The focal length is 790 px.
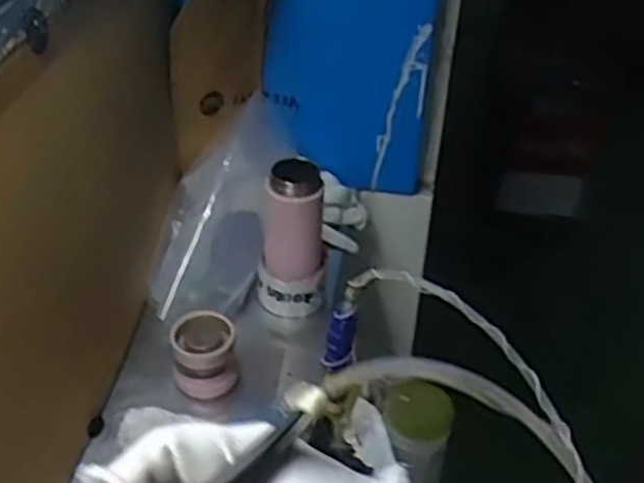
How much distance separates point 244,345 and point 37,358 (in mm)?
223

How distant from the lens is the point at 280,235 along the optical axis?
87.9cm

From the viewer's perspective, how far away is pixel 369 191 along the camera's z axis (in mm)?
1132

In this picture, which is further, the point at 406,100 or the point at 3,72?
the point at 406,100

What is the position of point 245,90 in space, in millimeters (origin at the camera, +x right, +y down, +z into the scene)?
(-100, -197, 1021)

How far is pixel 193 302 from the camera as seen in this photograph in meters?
0.940

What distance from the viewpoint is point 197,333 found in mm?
833

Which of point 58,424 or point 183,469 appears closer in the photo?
point 183,469

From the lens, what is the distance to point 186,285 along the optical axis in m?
0.950

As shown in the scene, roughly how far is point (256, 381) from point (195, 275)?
0.524ft

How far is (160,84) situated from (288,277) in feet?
0.887

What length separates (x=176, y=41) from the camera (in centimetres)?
91.9

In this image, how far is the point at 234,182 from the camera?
109.0 cm

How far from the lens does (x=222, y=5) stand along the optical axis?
90.0cm

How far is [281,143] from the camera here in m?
1.077

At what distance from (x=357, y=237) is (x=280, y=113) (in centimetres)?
20.4

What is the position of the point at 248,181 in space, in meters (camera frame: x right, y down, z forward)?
(-0.103, -0.084, 1.090)

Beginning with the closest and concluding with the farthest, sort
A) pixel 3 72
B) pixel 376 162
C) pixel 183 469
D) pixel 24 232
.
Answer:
pixel 183 469, pixel 3 72, pixel 24 232, pixel 376 162

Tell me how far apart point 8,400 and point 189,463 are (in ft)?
2.024

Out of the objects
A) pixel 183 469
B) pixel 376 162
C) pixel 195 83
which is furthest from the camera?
pixel 376 162

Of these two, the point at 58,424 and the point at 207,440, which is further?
the point at 58,424

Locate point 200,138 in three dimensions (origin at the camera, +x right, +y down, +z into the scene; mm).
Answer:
(-158, -134, 1021)

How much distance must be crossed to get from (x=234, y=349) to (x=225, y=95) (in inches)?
13.34
